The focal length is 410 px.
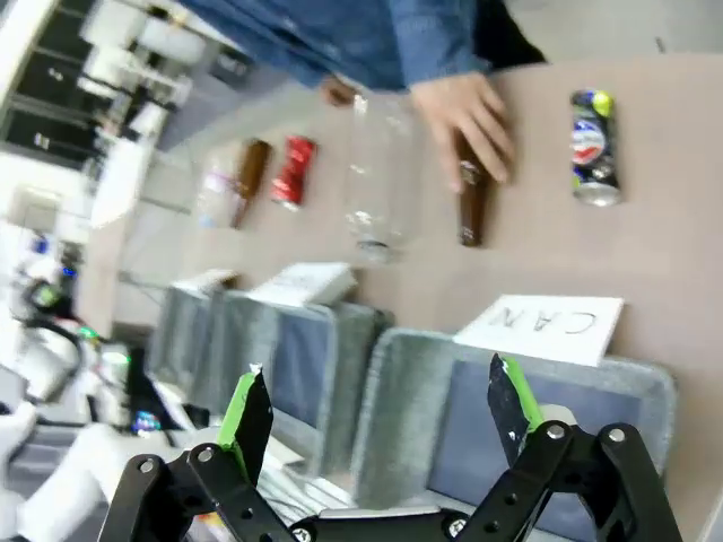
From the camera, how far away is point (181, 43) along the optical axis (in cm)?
371.7

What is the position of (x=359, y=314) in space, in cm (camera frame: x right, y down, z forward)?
(-0.3, 4.5, 50.0)

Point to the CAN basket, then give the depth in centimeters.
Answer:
(401, 378), 43.9 centimeters

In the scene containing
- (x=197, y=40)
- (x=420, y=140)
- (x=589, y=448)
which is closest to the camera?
(x=589, y=448)

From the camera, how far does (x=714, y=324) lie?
0.27m

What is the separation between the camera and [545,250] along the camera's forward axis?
407mm

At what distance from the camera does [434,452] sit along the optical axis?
441 mm

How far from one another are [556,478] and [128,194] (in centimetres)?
203.5

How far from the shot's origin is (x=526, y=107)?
1.455ft

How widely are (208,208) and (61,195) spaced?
17.123 feet

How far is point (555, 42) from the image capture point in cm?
125.5

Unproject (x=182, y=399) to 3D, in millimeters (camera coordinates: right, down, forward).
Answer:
(-337, 228, 701)

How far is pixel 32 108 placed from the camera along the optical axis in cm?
399.1

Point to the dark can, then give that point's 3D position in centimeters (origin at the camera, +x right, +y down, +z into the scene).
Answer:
(594, 147), at (22.3, -12.5, 33.7)

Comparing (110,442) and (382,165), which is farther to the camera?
(110,442)

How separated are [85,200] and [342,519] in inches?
239.91

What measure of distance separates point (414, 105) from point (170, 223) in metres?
2.86

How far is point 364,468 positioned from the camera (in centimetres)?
40.3

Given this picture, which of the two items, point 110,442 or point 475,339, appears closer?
point 475,339
